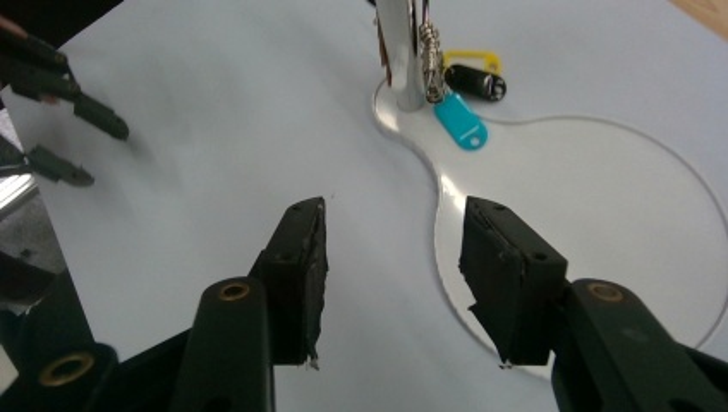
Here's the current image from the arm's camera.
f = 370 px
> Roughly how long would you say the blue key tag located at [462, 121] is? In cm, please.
about 4.3 cm
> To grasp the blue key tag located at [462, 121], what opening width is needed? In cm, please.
about 2.2 cm
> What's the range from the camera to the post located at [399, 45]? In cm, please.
about 20.9 cm
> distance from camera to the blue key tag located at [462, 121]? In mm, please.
about 265 mm
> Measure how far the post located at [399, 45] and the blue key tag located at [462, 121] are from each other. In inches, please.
about 3.2 in
